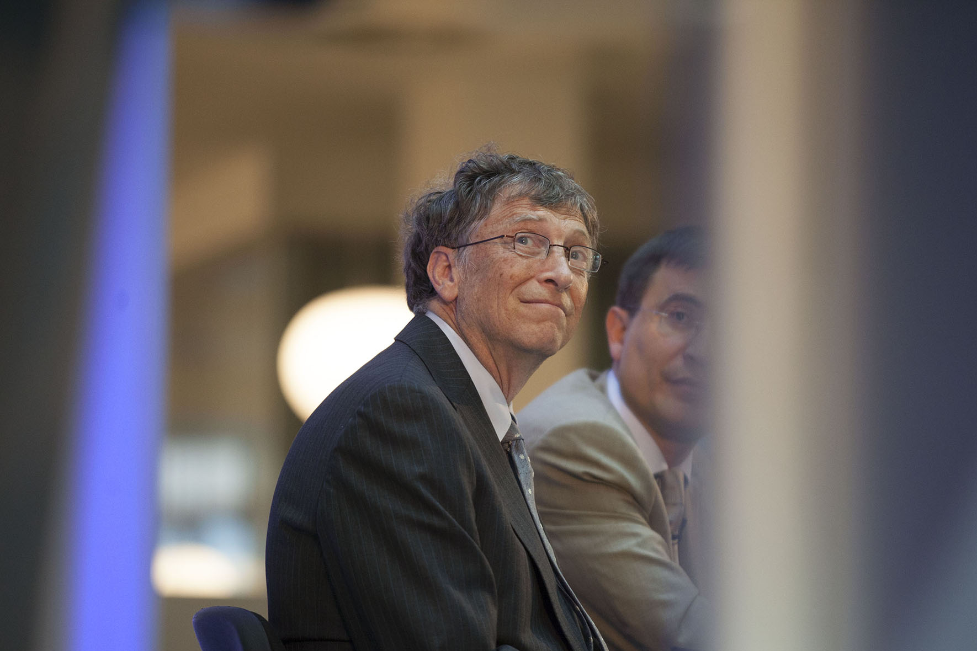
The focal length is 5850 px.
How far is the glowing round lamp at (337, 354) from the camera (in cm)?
870.0
